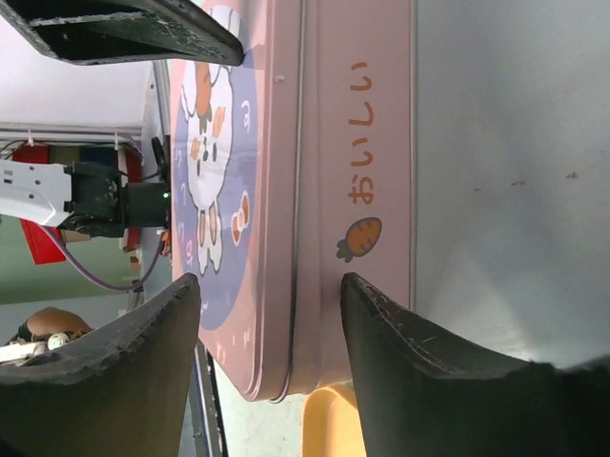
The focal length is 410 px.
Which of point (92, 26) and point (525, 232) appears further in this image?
point (92, 26)

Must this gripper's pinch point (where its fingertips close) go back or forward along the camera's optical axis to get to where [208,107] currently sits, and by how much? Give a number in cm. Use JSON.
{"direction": "forward", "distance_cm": 5.6}

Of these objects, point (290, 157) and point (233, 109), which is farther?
point (233, 109)

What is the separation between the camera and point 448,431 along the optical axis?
0.061 m

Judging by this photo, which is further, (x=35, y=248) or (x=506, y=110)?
(x=35, y=248)

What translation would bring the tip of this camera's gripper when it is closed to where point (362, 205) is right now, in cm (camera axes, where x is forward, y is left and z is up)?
(0.5, -3.4, 2.7)

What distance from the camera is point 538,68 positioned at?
0.397 feet

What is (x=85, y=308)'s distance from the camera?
2.185 meters

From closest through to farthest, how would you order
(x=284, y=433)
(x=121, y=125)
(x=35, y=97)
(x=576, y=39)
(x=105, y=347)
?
(x=105, y=347) → (x=576, y=39) → (x=284, y=433) → (x=35, y=97) → (x=121, y=125)

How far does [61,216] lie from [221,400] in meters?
0.279

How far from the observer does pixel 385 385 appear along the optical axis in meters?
0.091

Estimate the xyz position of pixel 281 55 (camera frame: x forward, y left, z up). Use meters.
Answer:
(0.137, 0.008, 0.058)

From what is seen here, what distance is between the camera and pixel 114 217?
1.650 ft

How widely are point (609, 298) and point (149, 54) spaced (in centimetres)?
17.5

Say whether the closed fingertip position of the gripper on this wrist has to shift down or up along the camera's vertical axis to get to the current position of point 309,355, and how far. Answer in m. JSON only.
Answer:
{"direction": "down", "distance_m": 0.027}

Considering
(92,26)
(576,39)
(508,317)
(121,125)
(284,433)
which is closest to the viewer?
(576,39)

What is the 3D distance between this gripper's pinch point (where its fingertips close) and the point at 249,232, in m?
0.019

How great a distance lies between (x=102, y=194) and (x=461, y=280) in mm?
465

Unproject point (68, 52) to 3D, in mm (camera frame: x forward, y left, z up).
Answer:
(161, 98, 73)

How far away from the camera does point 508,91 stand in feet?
0.424

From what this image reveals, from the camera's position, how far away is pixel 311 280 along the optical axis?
0.478 ft

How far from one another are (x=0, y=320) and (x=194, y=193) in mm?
2383

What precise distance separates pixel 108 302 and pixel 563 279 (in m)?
2.464

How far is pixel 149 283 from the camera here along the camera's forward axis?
865mm

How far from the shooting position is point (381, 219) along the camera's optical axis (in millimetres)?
158

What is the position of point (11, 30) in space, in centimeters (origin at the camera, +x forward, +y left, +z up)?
(58.4, 44.6, 30.2)

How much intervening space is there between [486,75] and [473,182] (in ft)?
0.112
